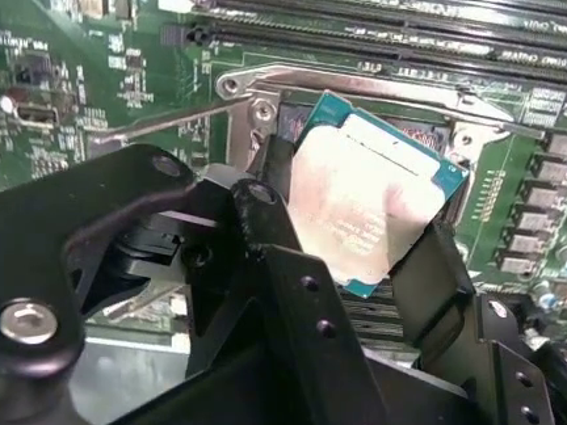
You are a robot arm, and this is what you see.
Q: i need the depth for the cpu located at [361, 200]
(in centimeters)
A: 14.2
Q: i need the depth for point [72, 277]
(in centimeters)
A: 8.7
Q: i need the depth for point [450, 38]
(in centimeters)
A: 16.3
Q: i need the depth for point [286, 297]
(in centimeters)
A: 8.1
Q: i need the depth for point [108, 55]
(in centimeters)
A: 17.7
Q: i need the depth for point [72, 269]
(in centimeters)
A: 8.3
